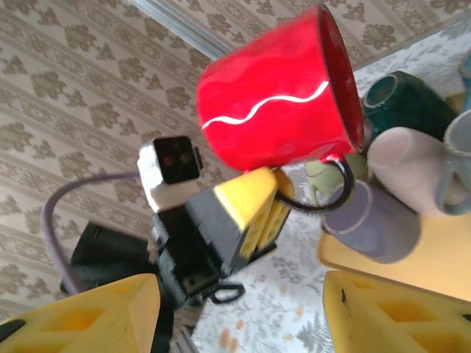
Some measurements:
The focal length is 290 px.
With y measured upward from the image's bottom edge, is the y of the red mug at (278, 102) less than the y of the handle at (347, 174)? no
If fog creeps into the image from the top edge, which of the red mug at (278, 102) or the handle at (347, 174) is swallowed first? the red mug
